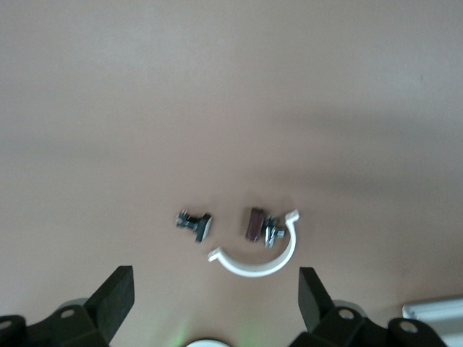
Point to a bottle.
no bottle visible
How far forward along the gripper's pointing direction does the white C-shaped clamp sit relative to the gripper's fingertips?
15.6 in
